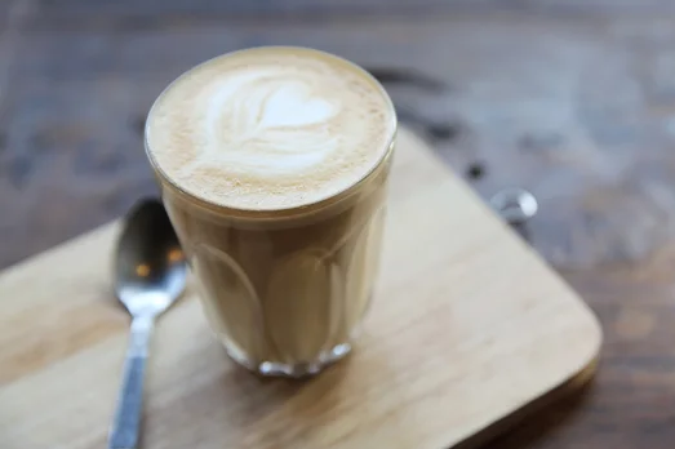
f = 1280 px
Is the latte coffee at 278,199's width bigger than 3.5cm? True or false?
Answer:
true
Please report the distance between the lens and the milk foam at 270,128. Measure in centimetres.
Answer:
41.3cm
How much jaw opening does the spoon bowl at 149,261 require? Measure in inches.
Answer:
1.0in
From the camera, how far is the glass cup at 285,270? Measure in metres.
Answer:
0.413m
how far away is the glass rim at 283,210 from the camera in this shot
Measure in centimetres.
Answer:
38.6cm
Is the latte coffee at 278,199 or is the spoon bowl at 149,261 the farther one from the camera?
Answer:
the spoon bowl
